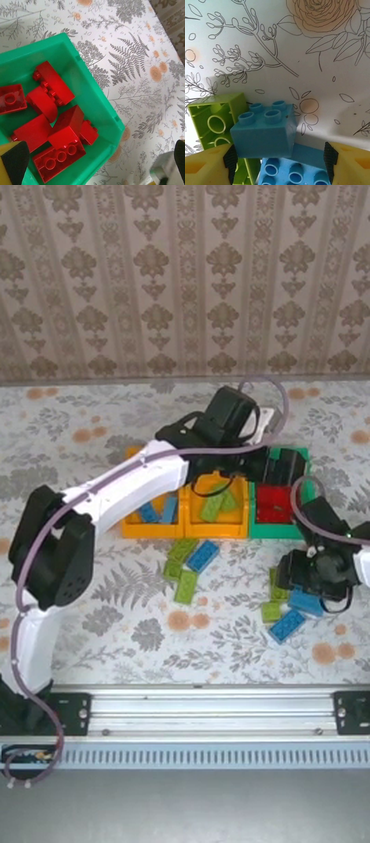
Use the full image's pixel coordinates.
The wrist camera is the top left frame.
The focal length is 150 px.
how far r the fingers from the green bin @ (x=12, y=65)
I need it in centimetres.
12
